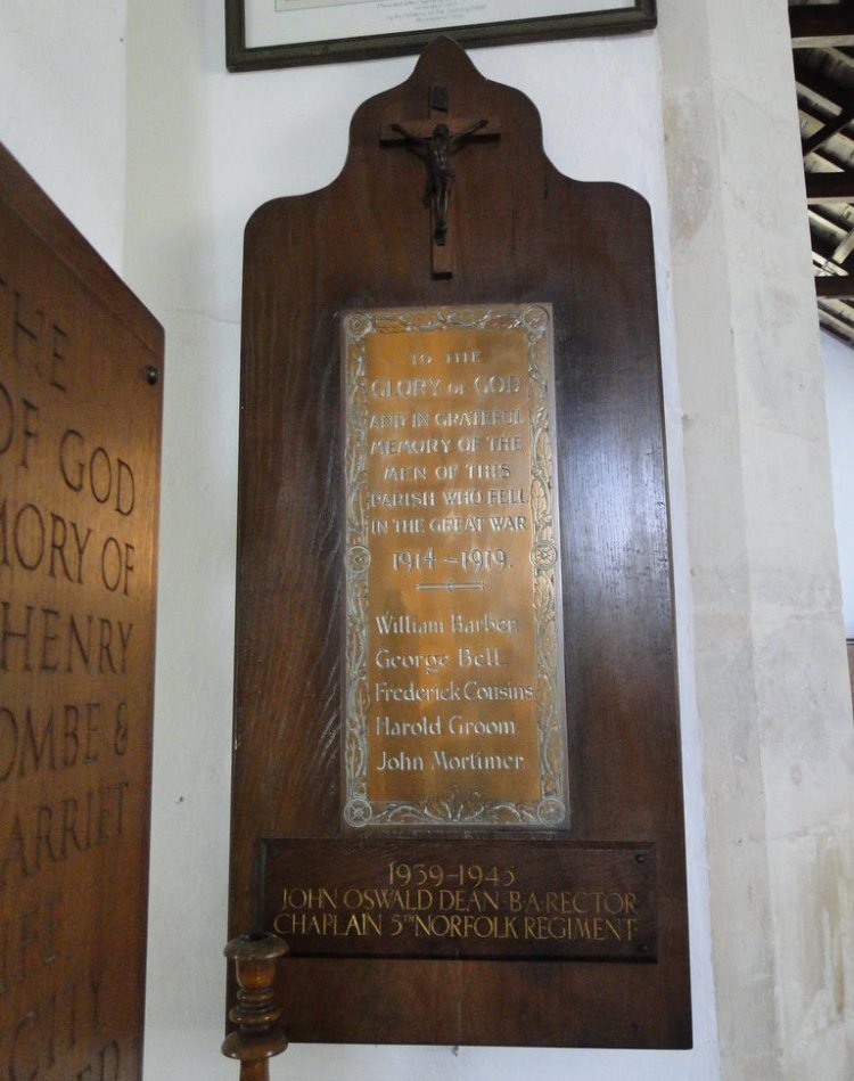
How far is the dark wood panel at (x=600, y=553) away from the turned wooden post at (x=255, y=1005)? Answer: about 0.72 metres
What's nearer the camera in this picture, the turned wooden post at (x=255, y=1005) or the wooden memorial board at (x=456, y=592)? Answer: the turned wooden post
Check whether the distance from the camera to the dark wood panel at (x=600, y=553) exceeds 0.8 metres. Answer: yes
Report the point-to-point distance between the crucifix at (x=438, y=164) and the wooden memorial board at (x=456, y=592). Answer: about 0.58 metres
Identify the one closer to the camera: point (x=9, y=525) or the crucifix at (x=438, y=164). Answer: point (x=9, y=525)
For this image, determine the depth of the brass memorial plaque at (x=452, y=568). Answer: about 1.88 metres
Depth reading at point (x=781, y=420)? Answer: about 1.99 metres
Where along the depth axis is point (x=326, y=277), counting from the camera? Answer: about 1.96 metres
